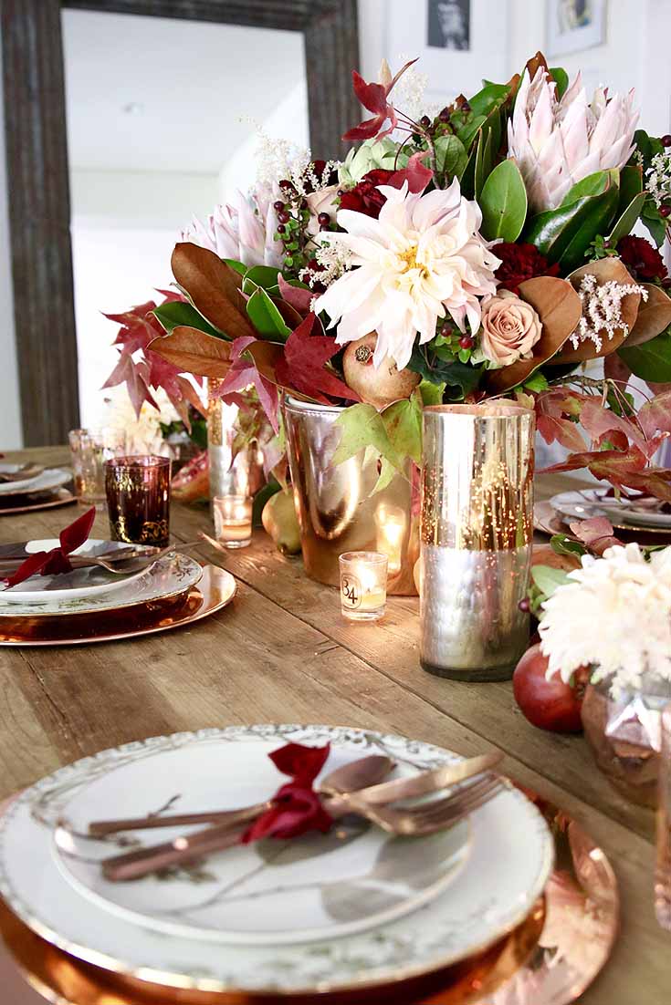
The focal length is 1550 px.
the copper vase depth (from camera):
1.53 meters
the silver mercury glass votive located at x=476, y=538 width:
0.09 meters
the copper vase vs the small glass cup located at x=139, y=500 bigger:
the copper vase
